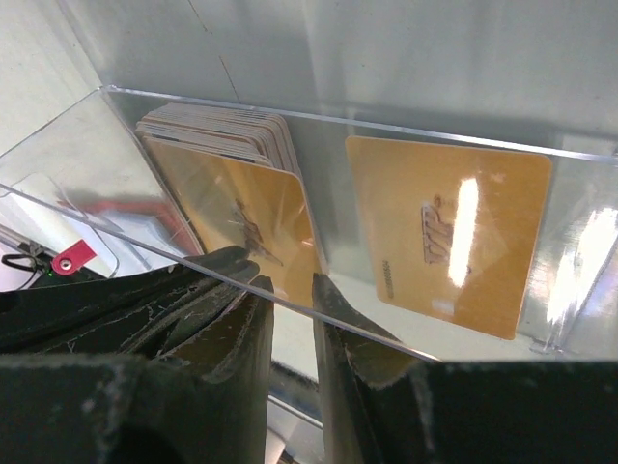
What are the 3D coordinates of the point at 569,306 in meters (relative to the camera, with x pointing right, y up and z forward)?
(0.081, -0.023, 0.132)

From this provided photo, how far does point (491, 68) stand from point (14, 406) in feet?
0.328

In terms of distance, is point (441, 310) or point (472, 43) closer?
point (472, 43)

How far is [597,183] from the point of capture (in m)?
0.098

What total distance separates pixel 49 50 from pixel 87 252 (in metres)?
0.235

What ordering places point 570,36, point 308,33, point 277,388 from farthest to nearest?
point 277,388, point 308,33, point 570,36

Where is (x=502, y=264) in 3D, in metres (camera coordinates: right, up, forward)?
(0.059, -0.010, 0.128)

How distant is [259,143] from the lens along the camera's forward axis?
125mm

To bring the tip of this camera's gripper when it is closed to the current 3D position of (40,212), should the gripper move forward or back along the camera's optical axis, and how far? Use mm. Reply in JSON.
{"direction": "forward", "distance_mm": 256}

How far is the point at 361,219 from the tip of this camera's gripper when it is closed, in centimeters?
3.3

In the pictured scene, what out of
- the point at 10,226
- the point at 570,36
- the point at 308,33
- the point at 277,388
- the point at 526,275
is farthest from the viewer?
the point at 10,226

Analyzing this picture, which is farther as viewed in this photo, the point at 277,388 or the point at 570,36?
the point at 277,388

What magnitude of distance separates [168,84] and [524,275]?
0.138m

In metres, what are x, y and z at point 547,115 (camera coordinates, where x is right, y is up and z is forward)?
(0.053, 0.026, 0.093)

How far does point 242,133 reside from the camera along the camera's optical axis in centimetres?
12.7

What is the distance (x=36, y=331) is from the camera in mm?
115

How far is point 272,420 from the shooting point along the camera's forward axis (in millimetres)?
600

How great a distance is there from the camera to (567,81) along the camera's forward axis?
86mm

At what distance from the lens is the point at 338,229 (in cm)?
16.4

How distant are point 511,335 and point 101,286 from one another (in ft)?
0.481

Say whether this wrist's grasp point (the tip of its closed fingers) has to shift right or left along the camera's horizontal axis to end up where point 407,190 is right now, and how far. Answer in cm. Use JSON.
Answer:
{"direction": "right", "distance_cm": 3.5}

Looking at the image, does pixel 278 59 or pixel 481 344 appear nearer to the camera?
pixel 278 59

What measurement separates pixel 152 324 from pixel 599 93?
5.24 inches

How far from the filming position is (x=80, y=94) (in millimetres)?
190

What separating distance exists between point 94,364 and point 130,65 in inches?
5.93

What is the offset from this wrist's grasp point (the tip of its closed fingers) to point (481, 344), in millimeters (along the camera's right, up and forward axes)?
(76, -28, 22)

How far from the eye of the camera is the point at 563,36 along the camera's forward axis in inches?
3.18
